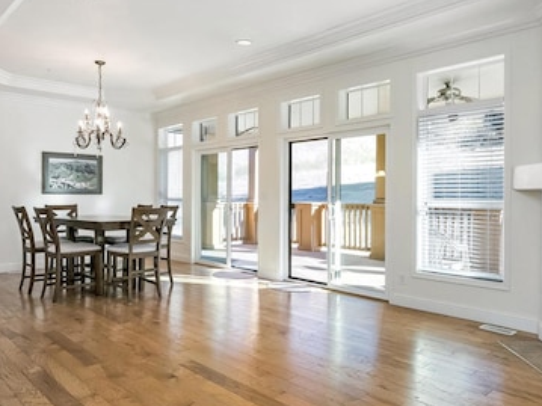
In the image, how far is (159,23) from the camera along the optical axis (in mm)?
4605

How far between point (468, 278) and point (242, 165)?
385 cm

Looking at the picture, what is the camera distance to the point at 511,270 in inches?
154

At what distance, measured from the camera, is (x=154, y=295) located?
5.38m

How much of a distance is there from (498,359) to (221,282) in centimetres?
365

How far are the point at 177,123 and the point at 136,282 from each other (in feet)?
10.3

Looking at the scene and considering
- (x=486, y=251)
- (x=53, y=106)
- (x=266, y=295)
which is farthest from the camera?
(x=53, y=106)

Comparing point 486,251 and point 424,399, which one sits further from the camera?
point 486,251

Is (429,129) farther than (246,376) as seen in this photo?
Yes

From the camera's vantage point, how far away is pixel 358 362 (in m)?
3.16

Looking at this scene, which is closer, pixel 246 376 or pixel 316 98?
pixel 246 376

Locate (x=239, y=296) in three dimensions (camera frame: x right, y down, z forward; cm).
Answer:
(-33, 103, 525)

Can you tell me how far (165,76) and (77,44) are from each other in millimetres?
1523

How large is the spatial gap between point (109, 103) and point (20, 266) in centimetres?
287

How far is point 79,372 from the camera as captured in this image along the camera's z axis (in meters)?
3.10

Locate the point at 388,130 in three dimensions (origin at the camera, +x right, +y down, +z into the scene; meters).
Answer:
(1.26, -0.77, 4.87)

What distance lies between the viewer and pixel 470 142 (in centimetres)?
425

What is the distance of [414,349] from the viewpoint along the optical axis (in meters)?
3.41

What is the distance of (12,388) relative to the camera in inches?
112

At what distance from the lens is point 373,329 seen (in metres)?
3.93

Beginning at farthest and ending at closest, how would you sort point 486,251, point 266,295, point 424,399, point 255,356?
point 266,295, point 486,251, point 255,356, point 424,399

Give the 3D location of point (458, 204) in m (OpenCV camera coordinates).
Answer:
(1.80, 0.01, 4.36)

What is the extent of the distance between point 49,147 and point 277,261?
4.08 metres
